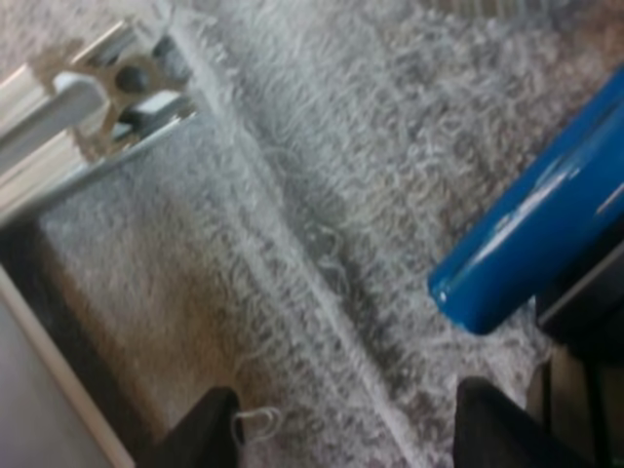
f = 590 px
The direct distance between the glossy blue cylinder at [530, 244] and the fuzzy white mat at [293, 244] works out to 5.7 centimetres.
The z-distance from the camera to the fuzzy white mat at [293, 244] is 14.4 centimetres.
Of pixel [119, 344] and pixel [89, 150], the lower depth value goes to pixel [89, 150].
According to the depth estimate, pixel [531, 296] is 11.8 centimetres from the camera.
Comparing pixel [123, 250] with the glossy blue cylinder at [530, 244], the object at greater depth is pixel [123, 250].
